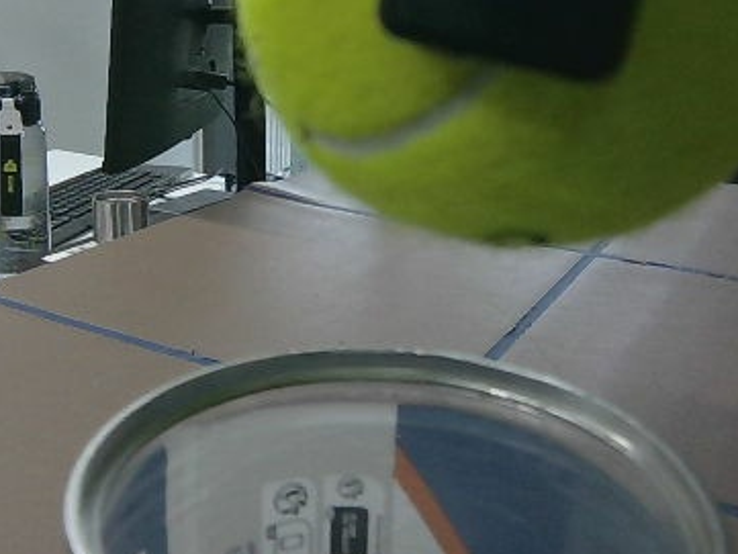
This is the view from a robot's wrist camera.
depth margin the spot at (144, 205) over the spot at (516, 168) (inches) = 33.5
line length the spot at (33, 528) to the spot at (70, 346) (inches) = 8.6
estimated depth of the spot at (454, 324) (inches) = 28.9
the spot at (277, 413) camera range (inches) = 7.1
the spot at (454, 324) → the spot at (516, 168) length (inches) = 23.4
the spot at (33, 528) distance from lens (inches) = 17.9
the spot at (683, 434) depth value (inches) = 23.0
depth at the spot at (70, 346) (inches) = 25.8
